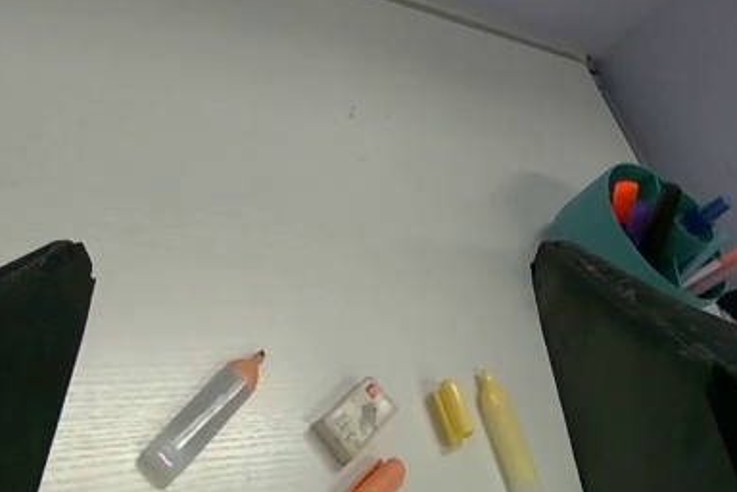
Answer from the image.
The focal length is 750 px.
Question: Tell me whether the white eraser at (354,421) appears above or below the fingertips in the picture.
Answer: Below.

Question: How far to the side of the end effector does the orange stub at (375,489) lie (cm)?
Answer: 2.8 centimetres right.

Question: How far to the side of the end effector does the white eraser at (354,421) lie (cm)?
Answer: 1.6 centimetres right.

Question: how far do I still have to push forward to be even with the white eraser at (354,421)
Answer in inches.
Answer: 3.8 inches.

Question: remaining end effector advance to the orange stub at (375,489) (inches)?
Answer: 2.2 inches.

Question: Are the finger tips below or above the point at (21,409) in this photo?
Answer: Above.

